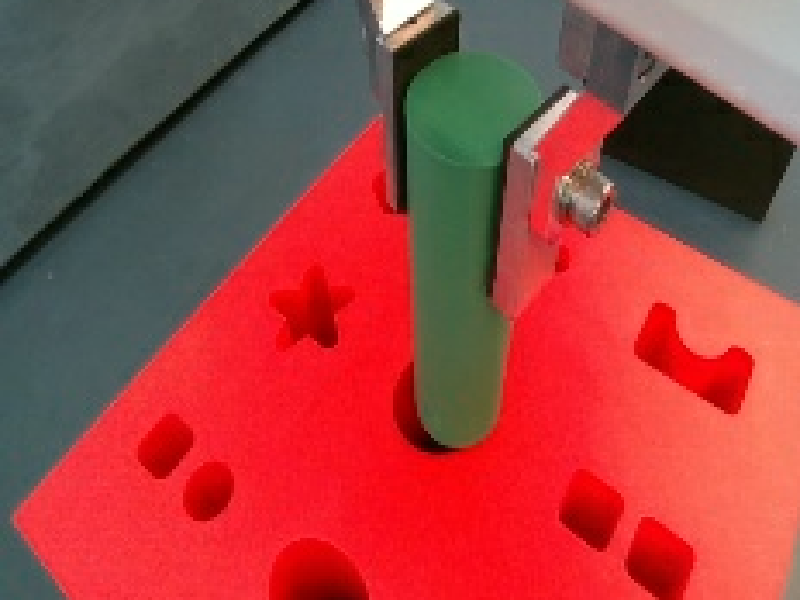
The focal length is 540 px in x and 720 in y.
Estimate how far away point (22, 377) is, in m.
0.281
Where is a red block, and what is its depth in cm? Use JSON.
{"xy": [594, 584], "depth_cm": 17.1}
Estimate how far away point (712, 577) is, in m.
0.170
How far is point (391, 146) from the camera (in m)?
0.139
